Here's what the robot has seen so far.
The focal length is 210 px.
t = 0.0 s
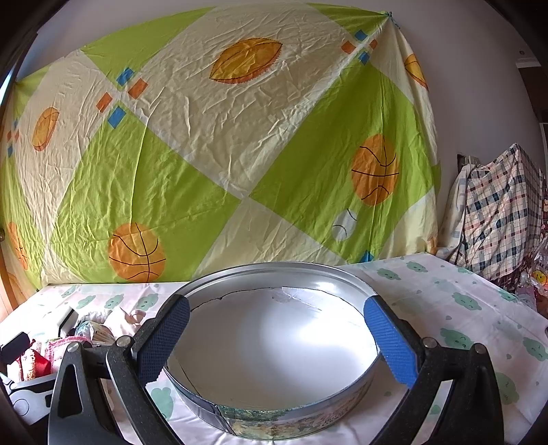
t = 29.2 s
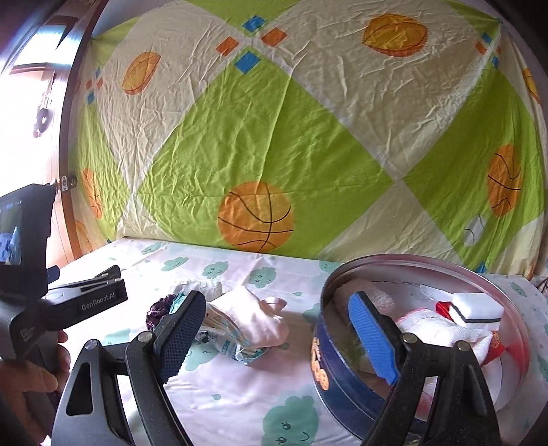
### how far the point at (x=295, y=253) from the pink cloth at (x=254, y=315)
The distance separating the point at (x=295, y=253) and the pink cloth at (x=254, y=315) is roughly 0.23 m.

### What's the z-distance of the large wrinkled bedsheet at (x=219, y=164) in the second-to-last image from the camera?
The large wrinkled bedsheet at (x=219, y=164) in the second-to-last image has a depth from the camera of 0.36 m.

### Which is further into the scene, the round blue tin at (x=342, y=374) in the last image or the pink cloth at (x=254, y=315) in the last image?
For the round blue tin at (x=342, y=374) in the last image versus the pink cloth at (x=254, y=315) in the last image, the deeper object is the pink cloth.

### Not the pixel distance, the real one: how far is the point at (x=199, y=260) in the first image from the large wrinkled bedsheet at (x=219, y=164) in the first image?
Going straight from the point at (x=199, y=260) in the first image to the large wrinkled bedsheet at (x=219, y=164) in the first image covers 0.20 m.

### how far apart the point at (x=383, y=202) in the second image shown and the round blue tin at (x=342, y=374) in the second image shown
The point at (x=383, y=202) in the second image shown and the round blue tin at (x=342, y=374) in the second image shown sit about 0.30 m from each other.

